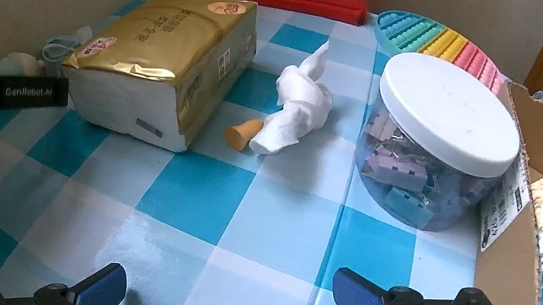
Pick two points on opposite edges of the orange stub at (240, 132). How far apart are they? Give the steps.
Physical size ≈ 2.5 cm
Endpoints: (229, 146), (252, 119)
Size in pixels = sqrt((252 - 229)^2 + (146 - 119)^2) = 35 px
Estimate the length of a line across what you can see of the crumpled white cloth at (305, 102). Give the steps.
Physical size ≈ 4.1 cm
Endpoints: (277, 90), (329, 113)
Size in pixels = sqrt((329 - 277)^2 + (113 - 90)^2) = 57 px
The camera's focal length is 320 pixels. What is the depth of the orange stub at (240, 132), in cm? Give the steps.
Depth = focal length * physical size / size in pixels = 320 * 2.5 / 35 = 22.9 cm
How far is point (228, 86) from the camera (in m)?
0.25
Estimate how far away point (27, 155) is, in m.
0.22
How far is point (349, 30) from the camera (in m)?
0.35
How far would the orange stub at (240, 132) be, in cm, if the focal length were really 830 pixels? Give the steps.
Depth = focal length * physical size / size in pixels = 830 * 2.5 / 35 = 59.3 cm
